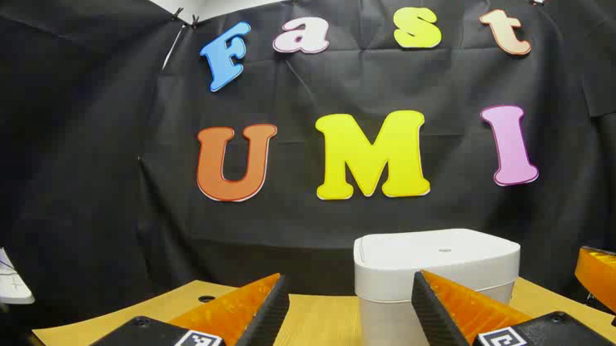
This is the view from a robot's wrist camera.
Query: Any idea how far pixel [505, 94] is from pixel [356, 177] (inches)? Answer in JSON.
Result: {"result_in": 23.3}
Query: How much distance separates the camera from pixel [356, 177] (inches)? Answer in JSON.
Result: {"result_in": 29.8}
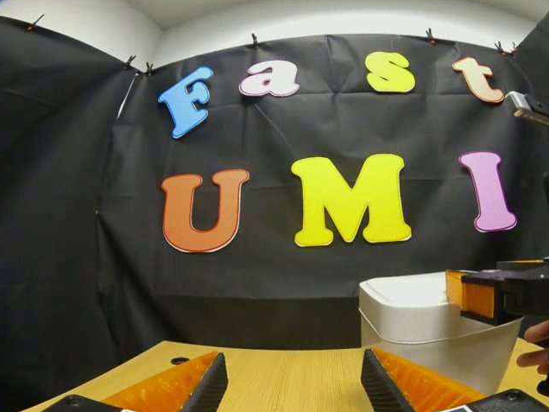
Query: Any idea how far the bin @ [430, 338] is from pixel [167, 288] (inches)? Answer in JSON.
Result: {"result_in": 29.9}
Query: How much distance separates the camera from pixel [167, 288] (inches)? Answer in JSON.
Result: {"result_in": 30.3}
